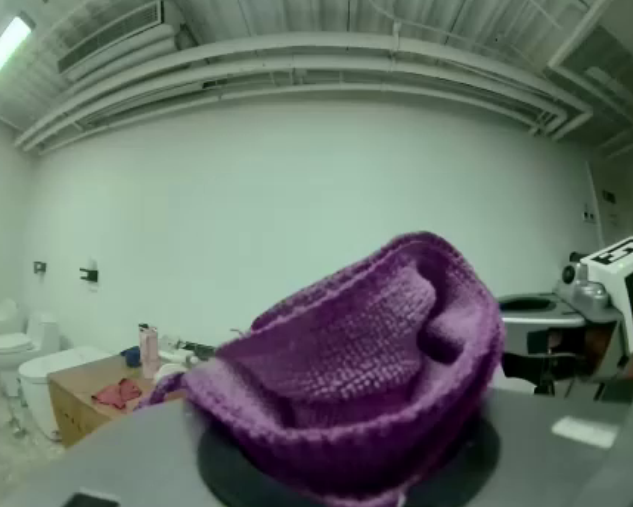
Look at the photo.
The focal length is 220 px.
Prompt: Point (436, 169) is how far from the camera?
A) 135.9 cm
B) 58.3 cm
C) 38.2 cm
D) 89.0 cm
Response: A)

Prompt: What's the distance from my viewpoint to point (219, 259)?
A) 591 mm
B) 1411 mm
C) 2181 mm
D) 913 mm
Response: B)

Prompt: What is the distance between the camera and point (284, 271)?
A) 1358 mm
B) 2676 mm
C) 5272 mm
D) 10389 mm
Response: A)

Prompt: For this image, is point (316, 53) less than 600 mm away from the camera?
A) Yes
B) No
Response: B)

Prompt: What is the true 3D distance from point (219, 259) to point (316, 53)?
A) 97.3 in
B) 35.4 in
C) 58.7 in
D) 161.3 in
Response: C)

